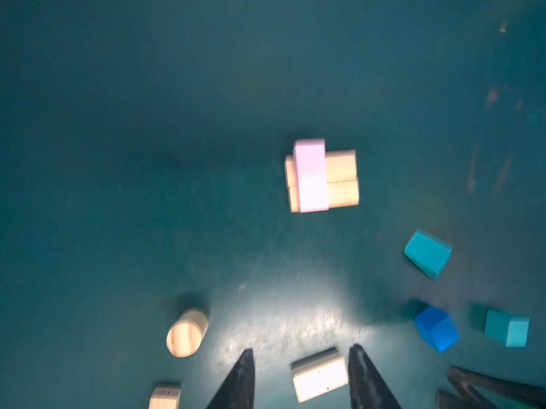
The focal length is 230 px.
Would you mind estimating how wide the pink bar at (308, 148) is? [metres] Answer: 0.030 metres.
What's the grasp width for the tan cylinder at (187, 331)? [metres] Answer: 0.029 metres.
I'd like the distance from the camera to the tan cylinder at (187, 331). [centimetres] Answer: 21.0 centimetres.
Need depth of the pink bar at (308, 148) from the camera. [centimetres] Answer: 22.1 centimetres.
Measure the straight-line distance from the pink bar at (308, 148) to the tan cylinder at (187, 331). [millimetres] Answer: 195 millimetres.
